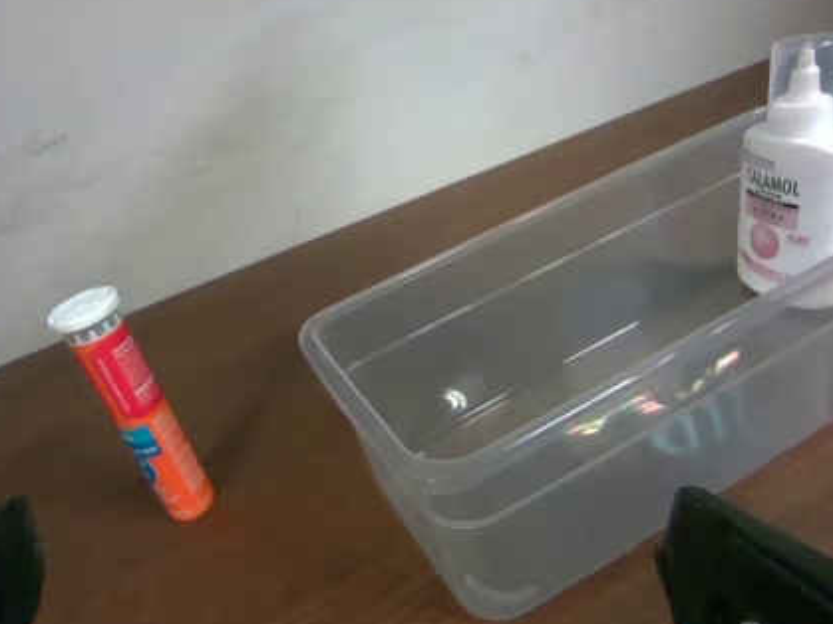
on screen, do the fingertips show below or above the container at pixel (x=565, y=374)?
The fingertips appear below the container at pixel (x=565, y=374) in the camera image.
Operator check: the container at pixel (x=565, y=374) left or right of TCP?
I'm going with right.
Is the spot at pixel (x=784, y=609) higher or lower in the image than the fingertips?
In the image, the spot at pixel (x=784, y=609) appears lower than the fingertips.
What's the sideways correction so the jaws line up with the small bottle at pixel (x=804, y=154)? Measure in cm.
It comes to 22.7 cm right.
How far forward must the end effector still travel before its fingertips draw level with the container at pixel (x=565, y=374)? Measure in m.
Approx. 0.242 m.
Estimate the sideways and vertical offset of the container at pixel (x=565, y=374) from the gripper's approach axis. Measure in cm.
Go 11.9 cm right and 13.0 cm down.
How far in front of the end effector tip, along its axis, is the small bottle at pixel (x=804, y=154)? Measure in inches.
10.0 in along the approach axis.
